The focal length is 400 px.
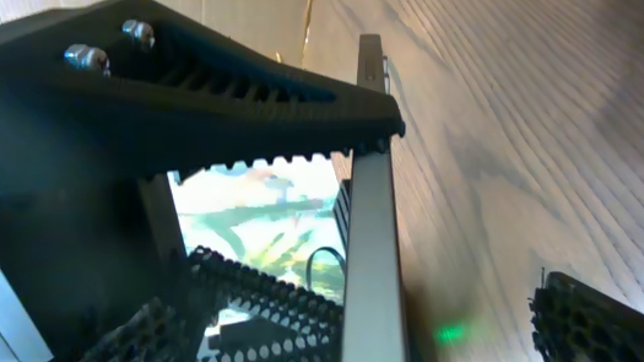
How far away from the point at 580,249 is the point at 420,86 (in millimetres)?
194

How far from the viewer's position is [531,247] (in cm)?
22.8

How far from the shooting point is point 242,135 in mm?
72

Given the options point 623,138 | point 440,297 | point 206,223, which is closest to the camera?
point 623,138

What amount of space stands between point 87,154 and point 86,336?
0.056m

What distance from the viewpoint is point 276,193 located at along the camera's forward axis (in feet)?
3.417

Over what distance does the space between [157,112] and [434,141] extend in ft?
0.942

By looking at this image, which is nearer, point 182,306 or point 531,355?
point 182,306

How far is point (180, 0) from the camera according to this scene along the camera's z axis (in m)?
0.645

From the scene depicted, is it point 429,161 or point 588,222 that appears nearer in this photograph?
point 588,222

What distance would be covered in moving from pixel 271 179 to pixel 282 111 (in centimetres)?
93.5

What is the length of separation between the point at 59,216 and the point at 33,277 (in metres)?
0.012

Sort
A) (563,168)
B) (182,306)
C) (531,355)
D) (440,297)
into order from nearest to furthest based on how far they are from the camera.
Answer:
(182,306), (563,168), (531,355), (440,297)

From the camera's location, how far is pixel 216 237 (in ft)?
3.692

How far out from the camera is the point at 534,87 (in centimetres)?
22.1

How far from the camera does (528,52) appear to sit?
22.5 cm

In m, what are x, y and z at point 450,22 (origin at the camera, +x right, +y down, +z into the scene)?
(0.099, -0.121, 0.297)

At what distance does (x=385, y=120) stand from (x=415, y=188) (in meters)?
0.281

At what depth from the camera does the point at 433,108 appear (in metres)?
0.326

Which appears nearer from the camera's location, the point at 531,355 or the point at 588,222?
the point at 588,222

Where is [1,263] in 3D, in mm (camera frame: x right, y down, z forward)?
(-55, 14, 71)

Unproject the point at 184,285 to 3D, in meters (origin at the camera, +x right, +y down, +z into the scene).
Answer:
(-0.049, 0.037, 0.146)

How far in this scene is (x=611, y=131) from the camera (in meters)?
0.178
